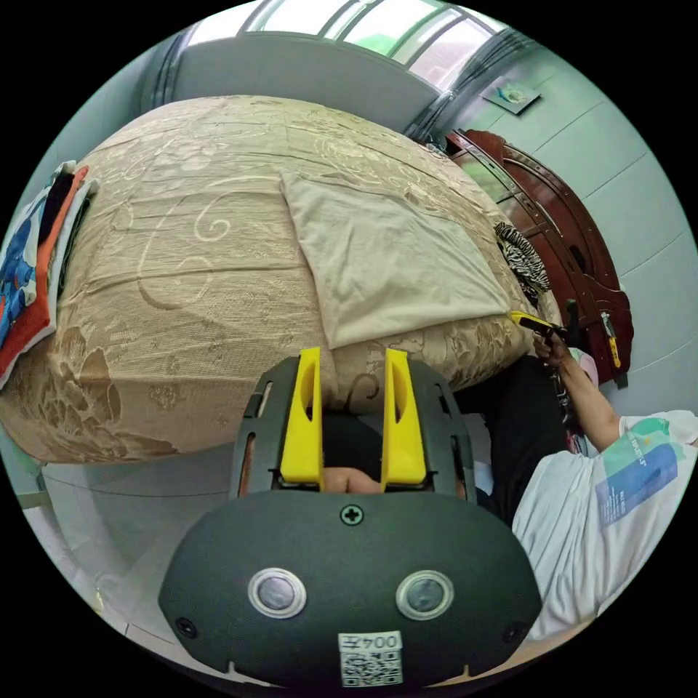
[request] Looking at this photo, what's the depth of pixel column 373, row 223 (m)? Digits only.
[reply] 0.41
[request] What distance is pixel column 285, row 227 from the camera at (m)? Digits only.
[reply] 0.32
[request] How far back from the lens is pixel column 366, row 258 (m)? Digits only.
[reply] 0.35
